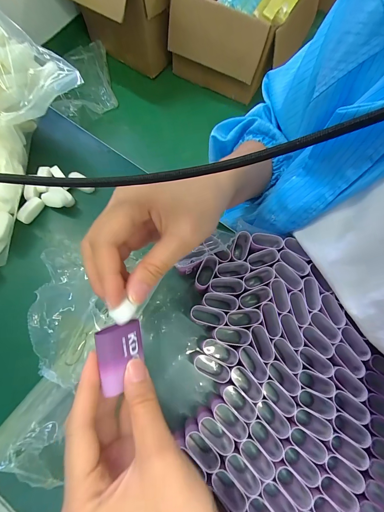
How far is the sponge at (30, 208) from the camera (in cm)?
31.2
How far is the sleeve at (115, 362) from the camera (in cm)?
17.9
